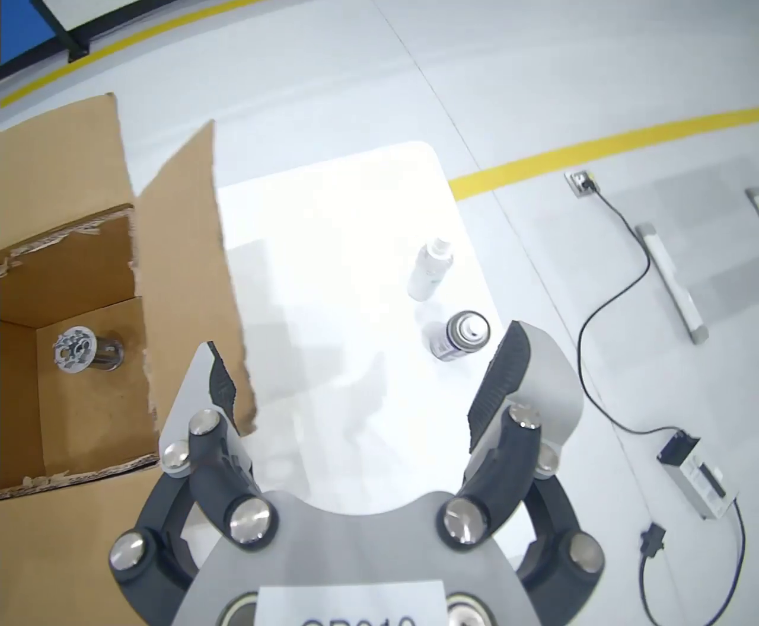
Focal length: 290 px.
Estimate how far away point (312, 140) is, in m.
1.21
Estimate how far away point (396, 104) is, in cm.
124.7
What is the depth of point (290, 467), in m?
0.35
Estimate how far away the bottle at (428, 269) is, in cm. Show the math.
True size ≈ 3.7 cm
Edge pixels: (415, 262), (444, 277)
Size in pixels = √((444 - 415)² + (277 - 262)²) = 33 px
Distance from the camera = focal length × true size / size in pixels = 290 × 3.7 / 33 = 32.5 cm
